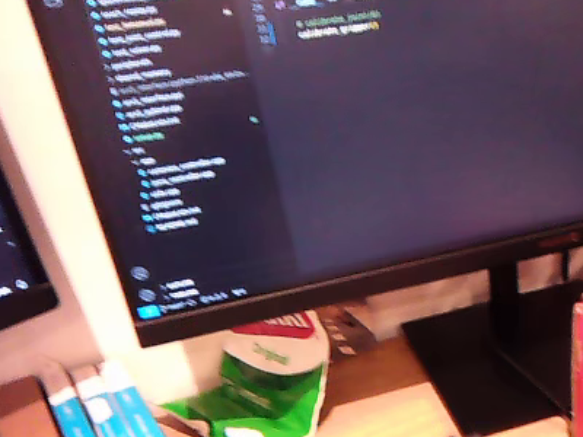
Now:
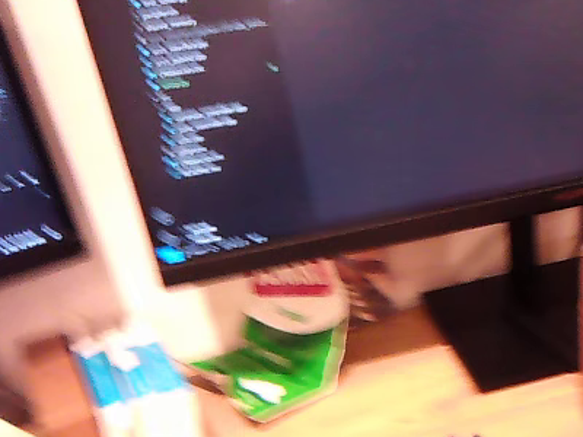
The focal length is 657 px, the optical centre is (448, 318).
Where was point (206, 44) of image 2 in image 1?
[181, 95]
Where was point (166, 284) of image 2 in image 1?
[142, 345]
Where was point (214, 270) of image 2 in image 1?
[192, 328]
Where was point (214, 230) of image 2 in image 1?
[192, 285]
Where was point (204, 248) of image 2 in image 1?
[181, 302]
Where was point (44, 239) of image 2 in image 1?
[9, 289]
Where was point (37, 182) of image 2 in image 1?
[1, 231]
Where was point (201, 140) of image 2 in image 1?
[177, 193]
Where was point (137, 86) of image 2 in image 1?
[109, 138]
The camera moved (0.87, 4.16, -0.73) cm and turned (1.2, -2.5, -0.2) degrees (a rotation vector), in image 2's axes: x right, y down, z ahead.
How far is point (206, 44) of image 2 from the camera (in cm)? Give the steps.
Match in image 1: (181, 95)
Lens distortion: small
Corrected for the turn = (181, 95) rotated by (-1.2, 2.5, 0.2) degrees = (216, 113)
Shift in y = 113 - 44 = 69 px
Pixels from centre = 113 - 318 = -205 px
Depth = (focal length * move down - pixels from centre * move ahead) / shift = (657 * 4.16 - (-205) * (-0.73)) / 69 = (2733.12 - 149.65) / 69 = 2583.47 / 69 = 37.4 cm
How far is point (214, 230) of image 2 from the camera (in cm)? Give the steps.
Match in image 1: (192, 285)
Lens distortion: small
Corrected for the turn = (192, 285) rotated by (-1.2, 2.5, 0.2) degrees = (225, 298)
Shift in y = 298 - 230 = 68 px
Pixels from centre = 298 - 318 = -20 px
Depth = (focal length * move down - pixels from centre * move ahead) / shift = (657 * 4.16 - (-20) * (-0.73)) / 68 = (2733.12 - 14.6) / 68 = 2718.52 / 68 = 40.0 cm
